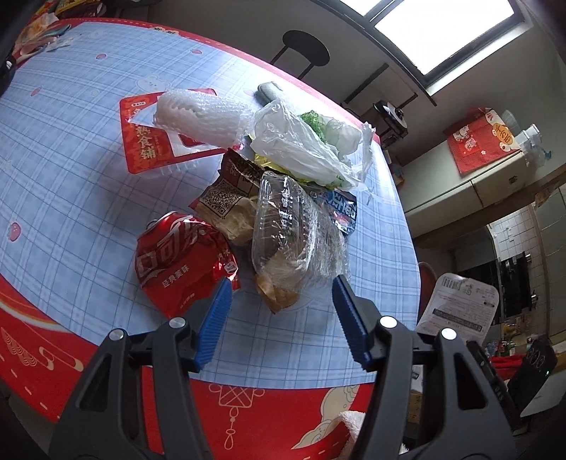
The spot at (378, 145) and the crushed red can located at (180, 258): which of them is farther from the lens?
the spot at (378, 145)
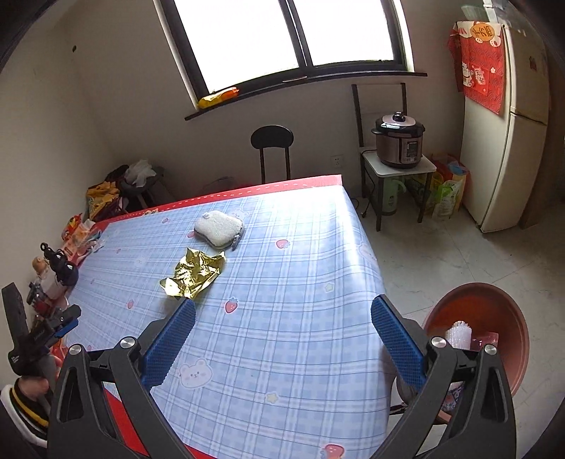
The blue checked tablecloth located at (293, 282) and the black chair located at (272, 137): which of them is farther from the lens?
the black chair
